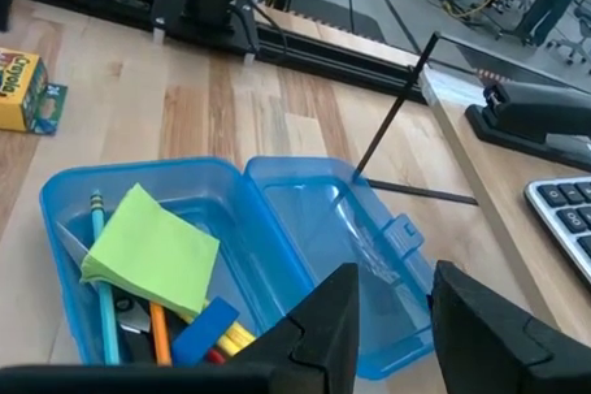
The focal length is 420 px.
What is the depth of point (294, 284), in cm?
31.4
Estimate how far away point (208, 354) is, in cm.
27.1
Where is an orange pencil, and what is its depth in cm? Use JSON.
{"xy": [161, 337], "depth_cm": 26.0}
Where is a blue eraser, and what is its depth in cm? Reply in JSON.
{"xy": [204, 330], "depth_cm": 27.0}
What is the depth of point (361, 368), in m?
0.307
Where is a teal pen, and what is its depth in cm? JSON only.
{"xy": [104, 297], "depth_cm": 25.8}
